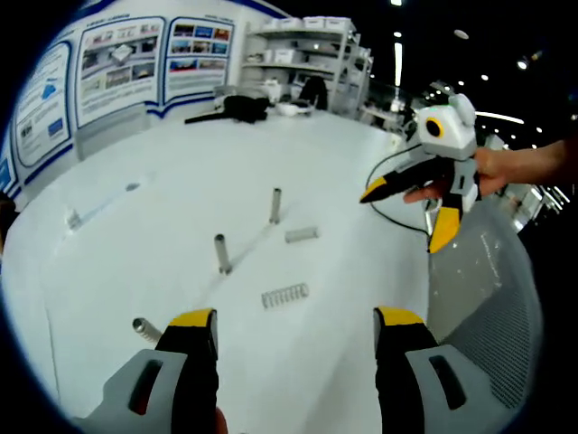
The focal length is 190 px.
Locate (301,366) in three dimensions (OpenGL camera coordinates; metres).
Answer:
(0.009, -0.141, -0.147)

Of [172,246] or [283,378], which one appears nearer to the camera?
[283,378]

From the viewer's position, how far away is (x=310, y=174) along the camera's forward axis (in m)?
0.45

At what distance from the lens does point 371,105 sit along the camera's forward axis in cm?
432.0

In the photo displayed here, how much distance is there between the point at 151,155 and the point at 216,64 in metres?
2.24

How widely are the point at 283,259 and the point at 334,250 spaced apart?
0.08 metres

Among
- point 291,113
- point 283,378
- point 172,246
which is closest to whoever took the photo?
point 283,378

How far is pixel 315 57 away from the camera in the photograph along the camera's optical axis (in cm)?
291.2

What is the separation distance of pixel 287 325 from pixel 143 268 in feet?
0.65

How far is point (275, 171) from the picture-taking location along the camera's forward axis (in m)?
0.43

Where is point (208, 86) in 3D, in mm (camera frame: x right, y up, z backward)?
(-1062, 1700, -1804)

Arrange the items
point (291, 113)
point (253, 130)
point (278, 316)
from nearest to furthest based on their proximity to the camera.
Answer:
point (278, 316) < point (253, 130) < point (291, 113)

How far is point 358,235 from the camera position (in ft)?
1.00

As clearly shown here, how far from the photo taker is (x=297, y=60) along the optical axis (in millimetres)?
2041

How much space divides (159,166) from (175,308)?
38.9cm

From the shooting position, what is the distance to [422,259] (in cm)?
28.2

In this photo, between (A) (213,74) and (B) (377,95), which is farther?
(B) (377,95)

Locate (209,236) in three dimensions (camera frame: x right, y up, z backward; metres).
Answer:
(-0.118, -0.022, -0.257)

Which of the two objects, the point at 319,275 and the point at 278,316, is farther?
the point at 319,275

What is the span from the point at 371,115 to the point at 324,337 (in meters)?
5.45

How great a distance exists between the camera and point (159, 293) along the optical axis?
0.573 feet

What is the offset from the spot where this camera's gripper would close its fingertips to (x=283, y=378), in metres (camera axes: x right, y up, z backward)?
(-0.012, -0.089, -0.020)

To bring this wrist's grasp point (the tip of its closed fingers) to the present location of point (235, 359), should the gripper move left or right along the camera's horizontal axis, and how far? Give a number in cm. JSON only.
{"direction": "left", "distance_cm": 5.8}

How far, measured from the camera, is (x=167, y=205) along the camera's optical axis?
29.0 cm

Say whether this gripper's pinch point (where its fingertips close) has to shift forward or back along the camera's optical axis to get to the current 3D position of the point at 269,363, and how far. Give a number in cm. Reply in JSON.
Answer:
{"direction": "forward", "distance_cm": 3.1}

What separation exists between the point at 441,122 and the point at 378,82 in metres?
5.75

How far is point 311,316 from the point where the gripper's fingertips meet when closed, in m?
0.09
